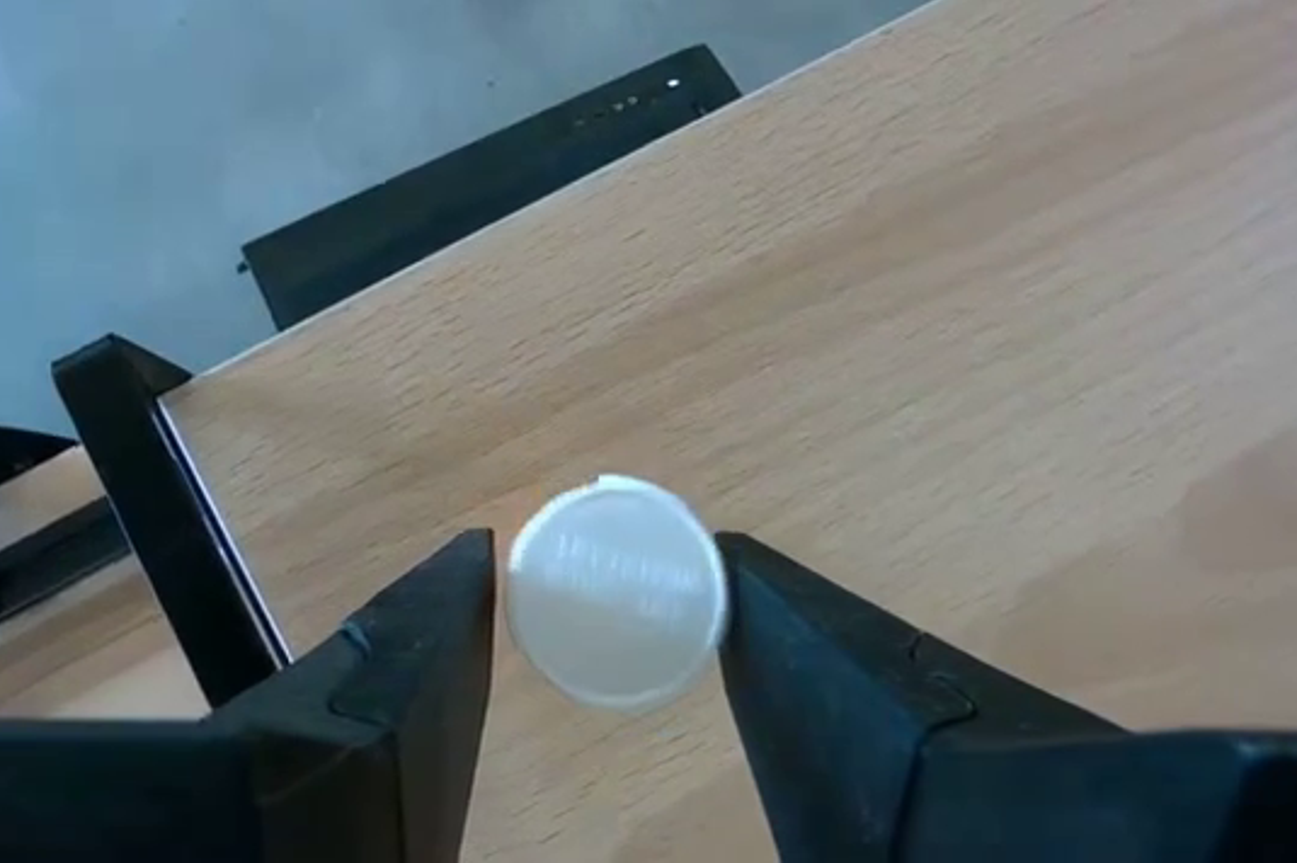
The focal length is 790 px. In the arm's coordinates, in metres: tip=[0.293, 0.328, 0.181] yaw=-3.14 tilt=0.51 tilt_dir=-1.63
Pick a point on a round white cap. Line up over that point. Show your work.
Round white cap: pixel (614, 592)
Going straight down, the gripper lands at: (618, 570)
Gap right in the image ≈ -0.003 m
Gap up in the image ≈ -0.003 m
Image right, in the arm's axes = (cos(yaw), sin(yaw)) = (cos(-3.14), sin(-3.14)) = (-1.000, -0.002)
Image up, in the arm's axes = (-sin(yaw), cos(yaw)) = (0.002, -1.000)
Move = gap right × image right + gap up × image up = -0.003 × (-1.000, -0.002) + (-0.003) × (0.002, -1.000) = (0.003, 0.003) m
Goal = tip + move = (0.293, 0.328) + (0.003, 0.003) = (0.296, 0.331) m
Length of the move = √(0.003² + 0.003²) = 0.004 m
Lined up before moving (within 0.02 m)? 0.004 < 0.02, so yes
